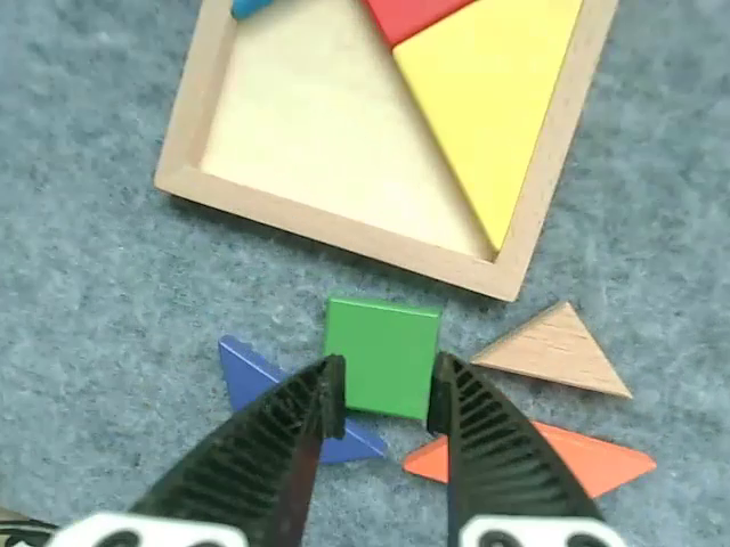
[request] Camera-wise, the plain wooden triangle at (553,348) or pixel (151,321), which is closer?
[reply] The plain wooden triangle at (553,348)
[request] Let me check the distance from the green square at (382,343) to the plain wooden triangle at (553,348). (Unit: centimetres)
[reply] 5.1 centimetres
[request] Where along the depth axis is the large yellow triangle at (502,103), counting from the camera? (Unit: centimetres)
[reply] 15.2 centimetres
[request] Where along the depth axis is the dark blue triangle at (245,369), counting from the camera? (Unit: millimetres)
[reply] 166 millimetres
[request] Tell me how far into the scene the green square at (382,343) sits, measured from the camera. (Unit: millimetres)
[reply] 158 millimetres
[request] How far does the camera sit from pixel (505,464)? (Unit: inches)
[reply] 3.5 inches
